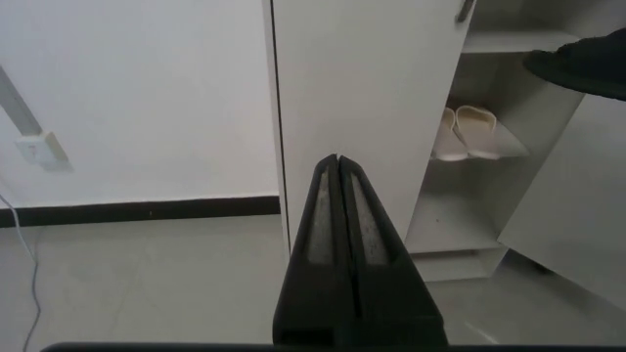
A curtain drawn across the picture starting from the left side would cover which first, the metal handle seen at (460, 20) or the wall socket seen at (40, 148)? the wall socket
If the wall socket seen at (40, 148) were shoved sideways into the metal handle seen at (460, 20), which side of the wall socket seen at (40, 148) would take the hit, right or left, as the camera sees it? right
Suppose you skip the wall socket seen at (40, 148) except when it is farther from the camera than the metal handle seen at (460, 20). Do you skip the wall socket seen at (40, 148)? no
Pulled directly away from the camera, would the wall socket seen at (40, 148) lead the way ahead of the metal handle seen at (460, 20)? yes
